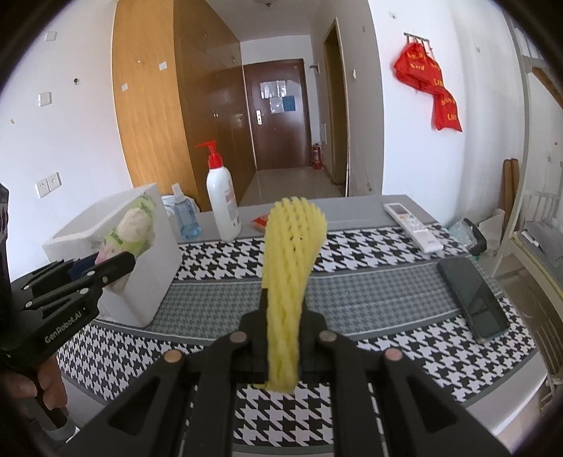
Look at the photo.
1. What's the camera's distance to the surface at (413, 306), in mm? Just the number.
240
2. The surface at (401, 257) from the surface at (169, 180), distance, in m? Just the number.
1.543
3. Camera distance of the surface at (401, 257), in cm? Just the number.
32.7
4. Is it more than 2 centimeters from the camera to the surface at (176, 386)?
yes
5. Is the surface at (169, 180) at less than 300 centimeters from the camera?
yes
